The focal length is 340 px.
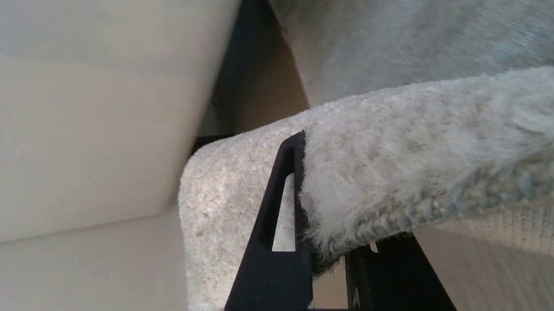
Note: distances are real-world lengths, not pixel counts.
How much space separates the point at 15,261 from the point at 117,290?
0.172 meters

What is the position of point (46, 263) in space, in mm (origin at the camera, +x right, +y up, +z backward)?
(-404, -191, -616)

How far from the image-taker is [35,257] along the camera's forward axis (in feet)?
2.016

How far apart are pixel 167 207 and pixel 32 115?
1.325 feet

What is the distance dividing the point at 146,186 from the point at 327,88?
12.53 inches

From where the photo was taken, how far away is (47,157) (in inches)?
14.62

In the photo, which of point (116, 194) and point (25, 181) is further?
point (116, 194)

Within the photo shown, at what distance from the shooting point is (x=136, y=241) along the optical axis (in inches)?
26.70

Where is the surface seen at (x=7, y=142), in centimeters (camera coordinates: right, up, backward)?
(-24.8, 1.2, -32.5)

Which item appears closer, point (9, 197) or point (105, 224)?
point (9, 197)

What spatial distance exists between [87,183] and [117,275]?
0.874 feet

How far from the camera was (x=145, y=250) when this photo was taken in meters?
0.678

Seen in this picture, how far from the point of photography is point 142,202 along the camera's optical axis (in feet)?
1.972

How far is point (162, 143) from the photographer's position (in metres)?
0.429

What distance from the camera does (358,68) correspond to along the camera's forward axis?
1.159ft

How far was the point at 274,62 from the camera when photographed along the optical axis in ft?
1.768

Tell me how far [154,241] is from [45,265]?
0.179 meters

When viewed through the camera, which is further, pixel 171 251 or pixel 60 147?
pixel 171 251

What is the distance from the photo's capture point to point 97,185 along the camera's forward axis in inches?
18.66

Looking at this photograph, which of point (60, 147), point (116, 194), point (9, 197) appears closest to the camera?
point (60, 147)

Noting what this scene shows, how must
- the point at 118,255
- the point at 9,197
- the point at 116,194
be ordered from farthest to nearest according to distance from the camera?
1. the point at 118,255
2. the point at 116,194
3. the point at 9,197

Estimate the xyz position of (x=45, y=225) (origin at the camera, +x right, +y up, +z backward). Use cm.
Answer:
(-38.0, -11.5, -57.7)

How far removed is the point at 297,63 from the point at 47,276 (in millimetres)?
562
